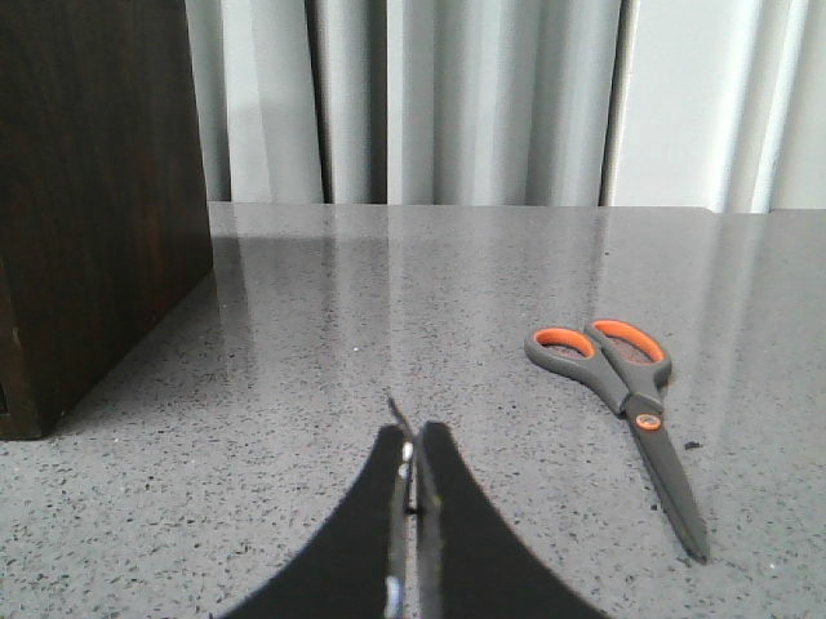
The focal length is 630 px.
the grey-and-orange-handled scissors at <625, 400> left/right of gripper: right
